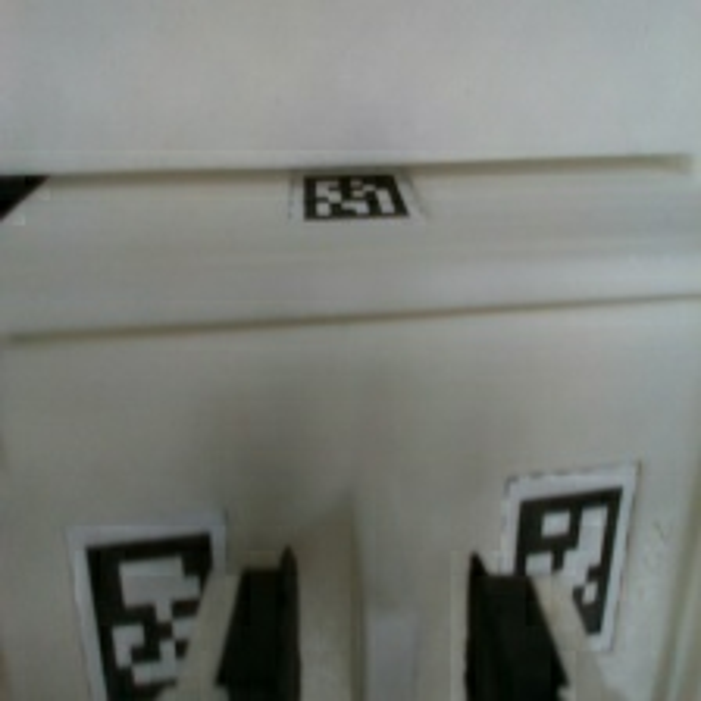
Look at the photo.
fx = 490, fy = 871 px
- the depth at pixel (61, 54)? [cm]
- approximately 8.7 centimeters
- the depth at pixel (377, 79)? [cm]
- approximately 9.4 centimeters
- the depth at pixel (327, 61)? [cm]
- approximately 9.2 centimeters
- the depth at pixel (599, 117)? [cm]
- approximately 10.3 centimeters
- the depth at pixel (270, 104)? [cm]
- approximately 9.3 centimeters
